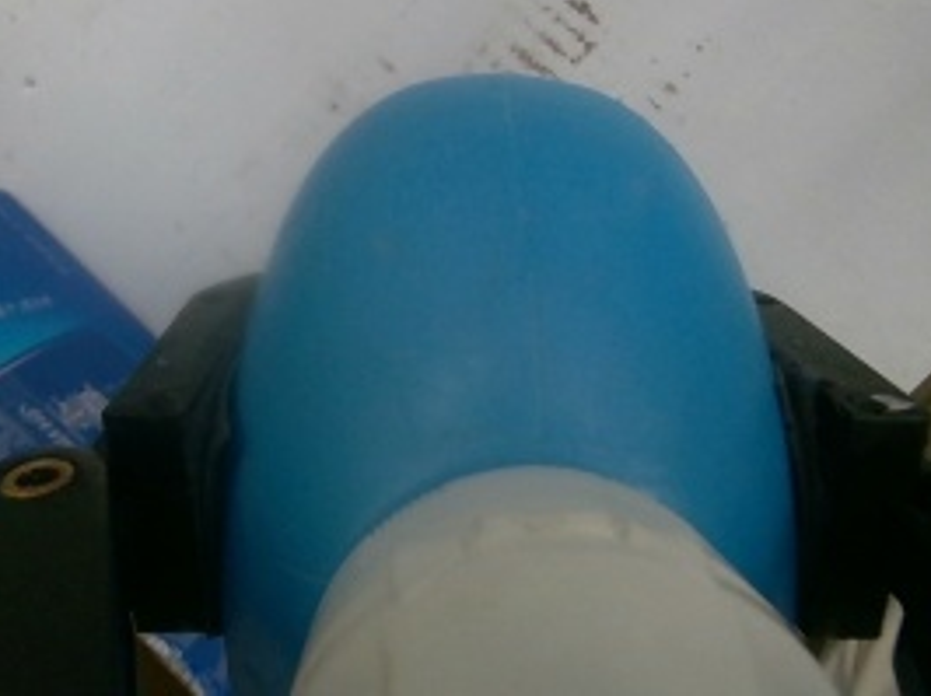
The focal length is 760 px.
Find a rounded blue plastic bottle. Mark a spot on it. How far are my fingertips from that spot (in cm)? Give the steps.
Where the fingertips would meet: at (468, 327), depth ≈ 11.4 cm
Rounded blue plastic bottle: at (502, 323), depth ≈ 7.4 cm
Forward = object depth − fingertip depth = 7.4 − 11.4 = -4.0 cm
Right of the fingertips ≈ 0.0 cm
Down from the fingertips ≈ -0.3 cm
Total distance = √(forward² + right² + down²) = √((-4.0)² + 0.0² + (-0.3)²) = 4.0 cm
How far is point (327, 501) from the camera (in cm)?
7.1
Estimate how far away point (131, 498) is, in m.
0.07
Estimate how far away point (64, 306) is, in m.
0.32
